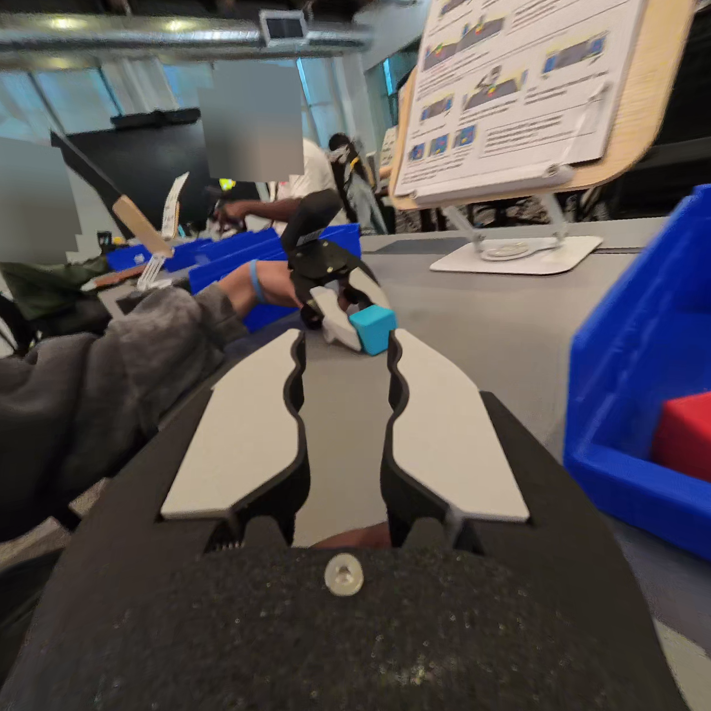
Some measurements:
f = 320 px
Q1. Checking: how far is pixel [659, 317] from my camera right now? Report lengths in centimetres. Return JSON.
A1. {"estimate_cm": 23.5}

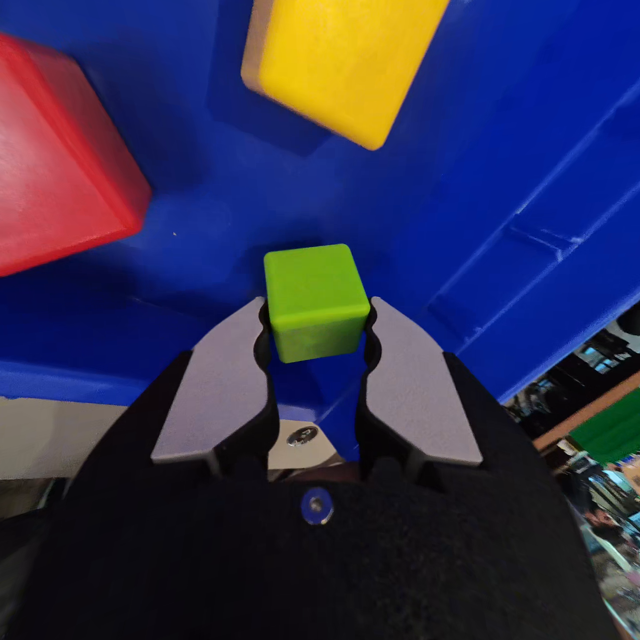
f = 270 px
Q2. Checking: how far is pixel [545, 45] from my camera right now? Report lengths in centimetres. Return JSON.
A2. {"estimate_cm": 12.5}

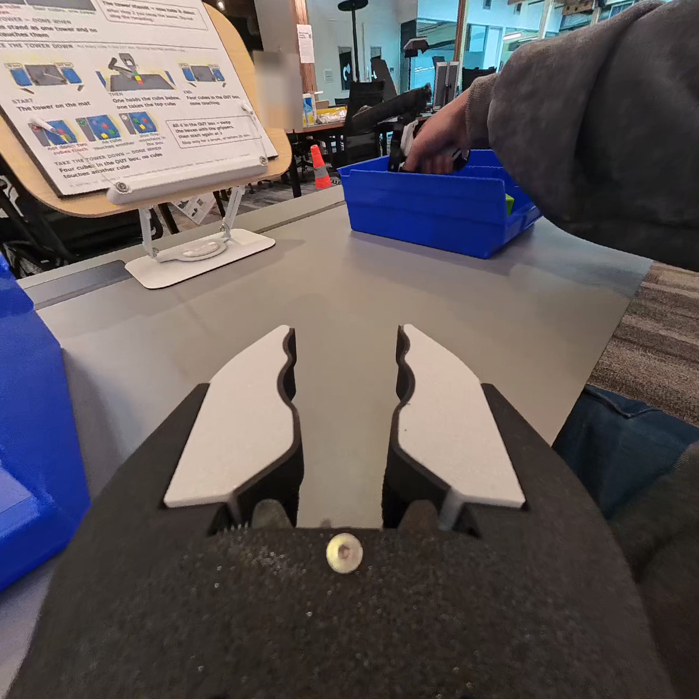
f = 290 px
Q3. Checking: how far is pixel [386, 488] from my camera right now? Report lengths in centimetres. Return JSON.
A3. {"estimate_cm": 17.9}

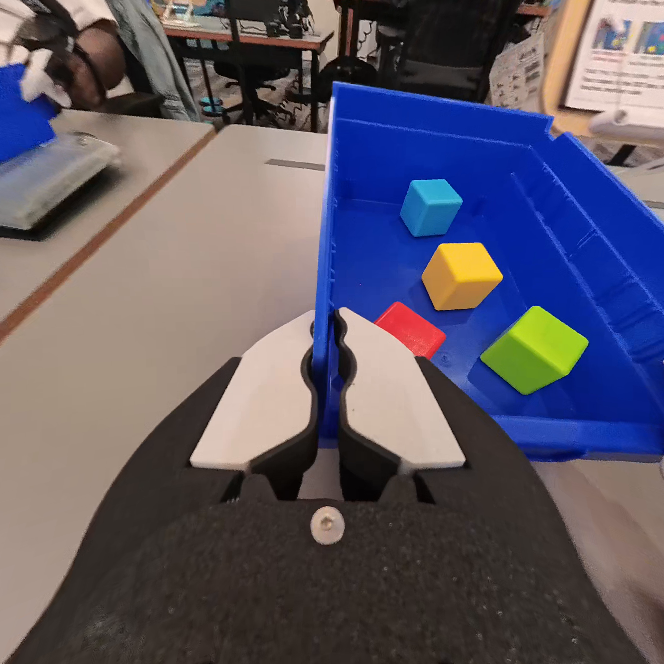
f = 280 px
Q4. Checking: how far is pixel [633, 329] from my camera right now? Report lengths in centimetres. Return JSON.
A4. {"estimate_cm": 17.7}

